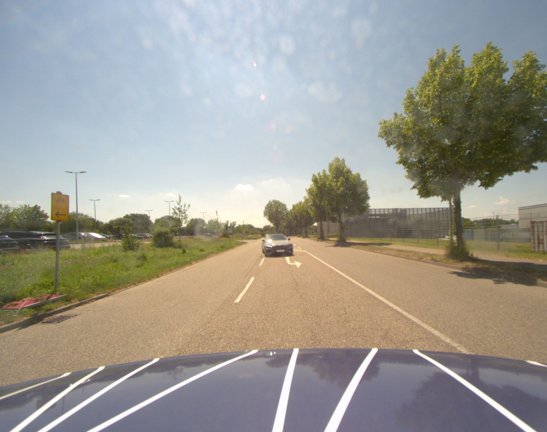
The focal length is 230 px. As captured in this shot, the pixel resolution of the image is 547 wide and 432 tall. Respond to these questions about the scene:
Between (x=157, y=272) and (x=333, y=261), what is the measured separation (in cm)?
820

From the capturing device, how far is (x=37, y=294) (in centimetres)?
607

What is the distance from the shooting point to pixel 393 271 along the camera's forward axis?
331 inches

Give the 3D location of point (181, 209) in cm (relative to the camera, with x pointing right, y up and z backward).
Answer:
(-800, 49, -2162)

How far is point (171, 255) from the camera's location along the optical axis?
15.2m

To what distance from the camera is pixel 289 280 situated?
25.7ft

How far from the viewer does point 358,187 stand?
888 inches

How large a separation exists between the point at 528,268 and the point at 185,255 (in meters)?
17.6

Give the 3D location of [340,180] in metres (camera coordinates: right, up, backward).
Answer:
(6.41, 3.34, -21.64)

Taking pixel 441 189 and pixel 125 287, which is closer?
pixel 125 287

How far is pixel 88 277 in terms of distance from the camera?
8.53 m

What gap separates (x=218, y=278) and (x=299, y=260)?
5.16m

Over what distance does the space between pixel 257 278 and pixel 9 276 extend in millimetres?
7456

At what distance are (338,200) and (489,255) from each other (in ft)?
41.5

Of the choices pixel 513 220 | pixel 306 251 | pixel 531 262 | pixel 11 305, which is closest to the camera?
pixel 11 305

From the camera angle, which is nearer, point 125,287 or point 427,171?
point 125,287

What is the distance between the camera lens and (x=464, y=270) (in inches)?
272

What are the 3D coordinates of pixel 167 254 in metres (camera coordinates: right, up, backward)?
(-6.64, -2.51, -15.53)

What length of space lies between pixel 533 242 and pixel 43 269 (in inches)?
1008

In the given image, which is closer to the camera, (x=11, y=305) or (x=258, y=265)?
(x=11, y=305)

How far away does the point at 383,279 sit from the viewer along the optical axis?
7154 mm

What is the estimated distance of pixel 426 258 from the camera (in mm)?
9966

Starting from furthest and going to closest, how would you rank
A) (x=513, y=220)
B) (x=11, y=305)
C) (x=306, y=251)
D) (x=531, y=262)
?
(x=306, y=251) > (x=513, y=220) > (x=531, y=262) > (x=11, y=305)
